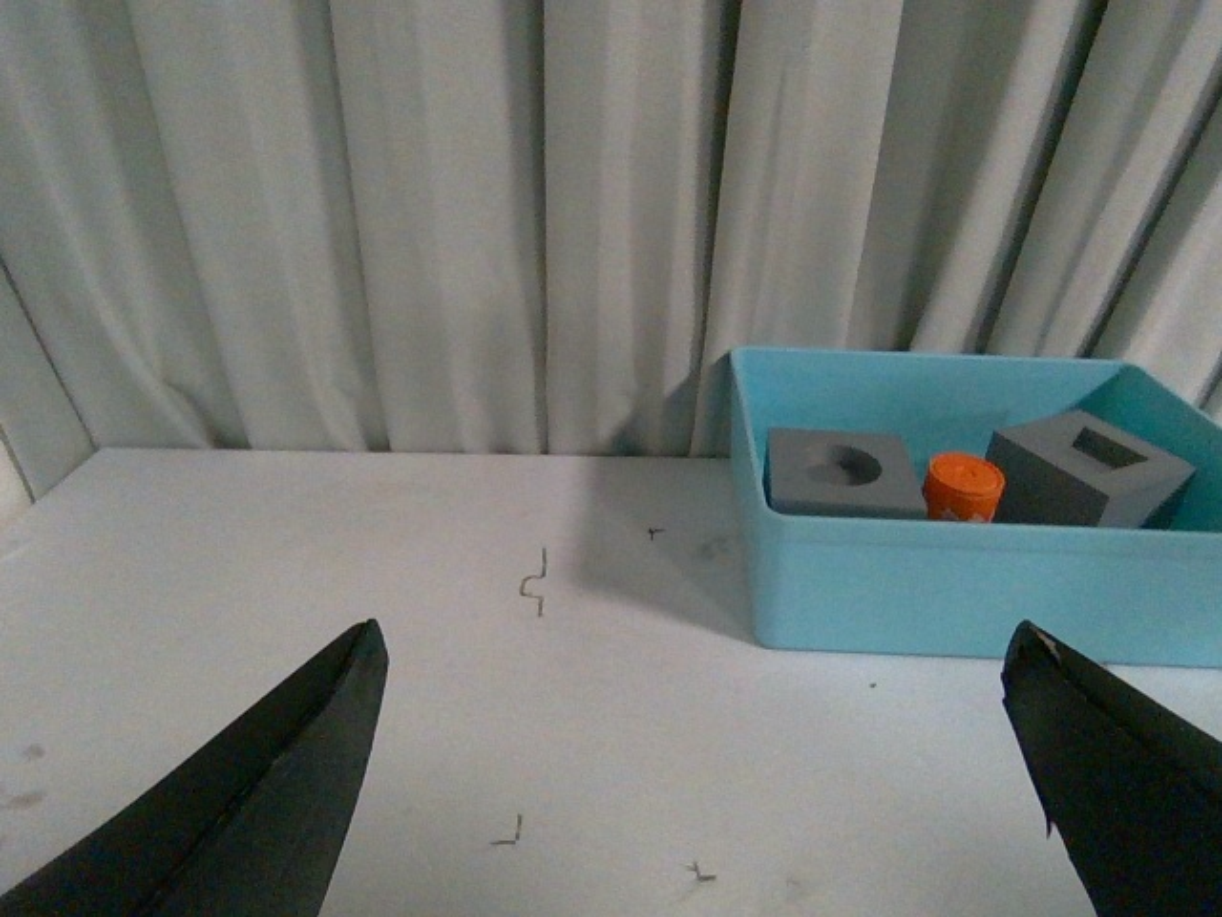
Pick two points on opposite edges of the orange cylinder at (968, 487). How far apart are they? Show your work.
True span ≈ 4.7 cm
Opposite edges: (925, 487), (1003, 487)
Span in pixels = 1003 - 925 = 78 px
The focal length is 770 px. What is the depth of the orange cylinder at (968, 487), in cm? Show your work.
Depth = focal length * true span / span in pixels = 770 * 4.7 / 78 = 46.4 cm
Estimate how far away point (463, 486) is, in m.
0.613
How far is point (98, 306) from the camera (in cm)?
56.7
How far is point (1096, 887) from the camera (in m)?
0.084
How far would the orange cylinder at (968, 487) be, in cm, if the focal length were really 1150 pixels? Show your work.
Depth = focal length * true span / span in pixels = 1150 * 4.7 / 78 = 69.3 cm
